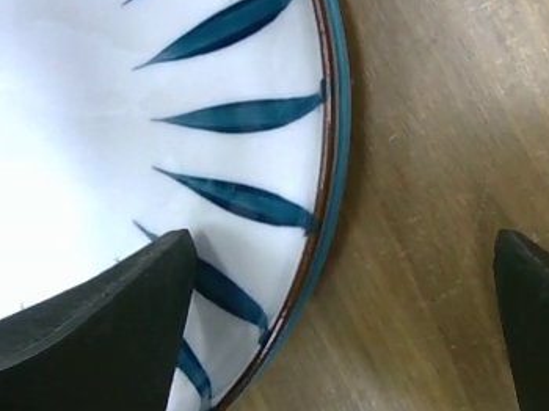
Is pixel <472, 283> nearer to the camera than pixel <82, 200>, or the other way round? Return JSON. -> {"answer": "pixel <472, 283>"}
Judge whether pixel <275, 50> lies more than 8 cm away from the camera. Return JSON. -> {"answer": true}
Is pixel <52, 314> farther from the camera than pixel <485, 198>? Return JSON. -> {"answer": false}
